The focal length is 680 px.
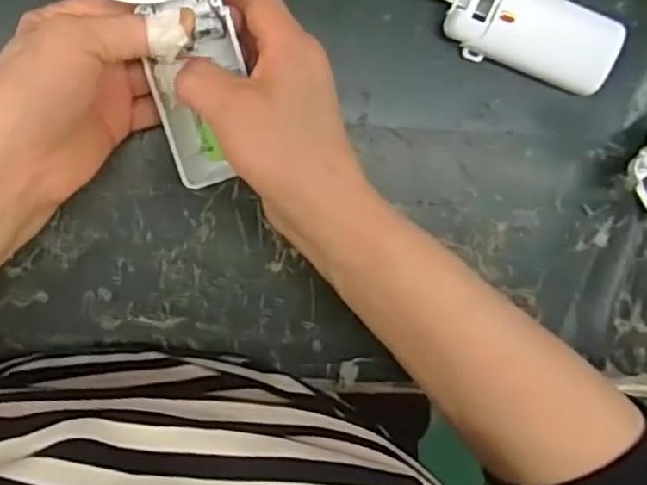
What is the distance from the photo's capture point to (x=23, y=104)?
0.242m

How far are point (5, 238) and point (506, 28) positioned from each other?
0.275 meters

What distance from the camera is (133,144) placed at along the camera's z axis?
1.160ft

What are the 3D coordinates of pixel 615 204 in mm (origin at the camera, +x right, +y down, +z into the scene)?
(160, -27, 419)

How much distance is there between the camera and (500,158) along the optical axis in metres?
0.401

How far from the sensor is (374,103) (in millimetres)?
376

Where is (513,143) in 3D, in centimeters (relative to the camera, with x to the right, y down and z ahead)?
(10.3, -6.0, 40.2)

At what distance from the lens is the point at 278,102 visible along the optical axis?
273 millimetres

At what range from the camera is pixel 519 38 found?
376 mm

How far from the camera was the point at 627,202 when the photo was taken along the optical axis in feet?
1.371

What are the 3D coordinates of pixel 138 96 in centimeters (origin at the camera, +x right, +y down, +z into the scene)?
(-8.9, -7.0, 31.1)

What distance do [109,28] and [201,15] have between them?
0.048 metres

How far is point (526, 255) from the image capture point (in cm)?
41.6

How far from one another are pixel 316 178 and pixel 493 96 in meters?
0.163

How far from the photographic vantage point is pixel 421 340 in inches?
12.23

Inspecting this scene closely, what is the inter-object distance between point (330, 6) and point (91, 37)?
6.52 inches
